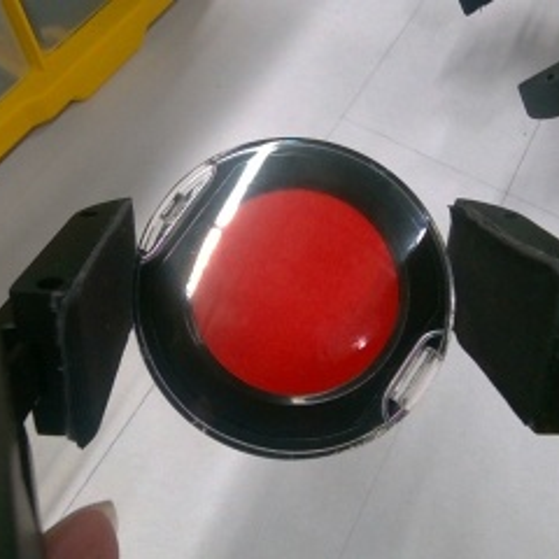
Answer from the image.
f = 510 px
Determine the physical width of the red disc seen at column 294, row 280.
A) 76mm
B) 26mm
C) 53mm
D) 37mm
-> D
Compute the depth of the red disc seen at column 294, row 280 in camera coordinates.
A) 156mm
B) 92mm
-> B
